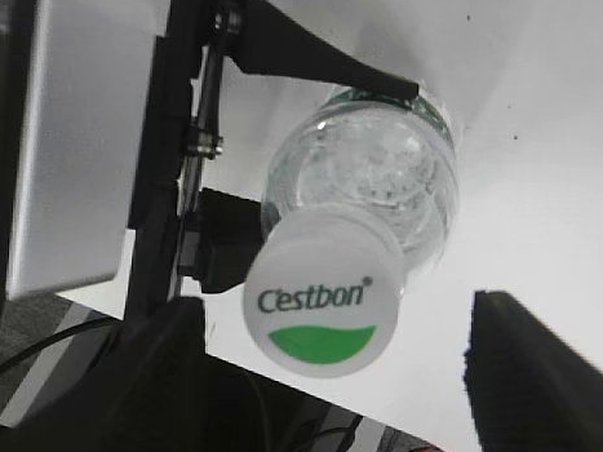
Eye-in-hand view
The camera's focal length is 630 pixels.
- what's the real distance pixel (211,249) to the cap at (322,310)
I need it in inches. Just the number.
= 4.2
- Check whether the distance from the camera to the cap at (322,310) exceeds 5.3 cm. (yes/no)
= Yes.
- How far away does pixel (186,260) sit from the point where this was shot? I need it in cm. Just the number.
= 23.3
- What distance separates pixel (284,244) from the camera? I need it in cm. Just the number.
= 12.1
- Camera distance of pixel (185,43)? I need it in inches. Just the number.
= 7.7
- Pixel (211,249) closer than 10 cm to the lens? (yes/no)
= No.
